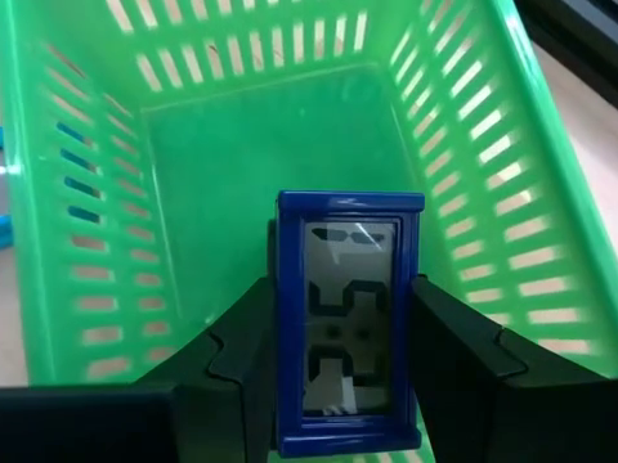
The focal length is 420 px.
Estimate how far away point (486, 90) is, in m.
0.106
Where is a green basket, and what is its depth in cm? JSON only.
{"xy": [192, 104], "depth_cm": 14.5}
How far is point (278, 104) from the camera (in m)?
0.146
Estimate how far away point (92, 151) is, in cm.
10.8
